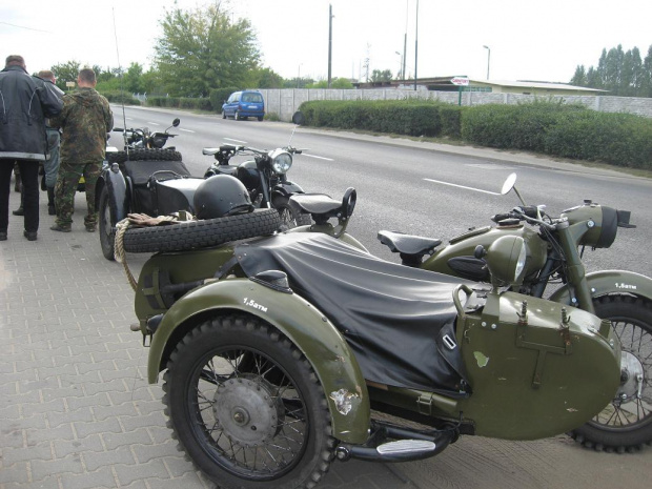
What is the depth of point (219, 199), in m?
3.467
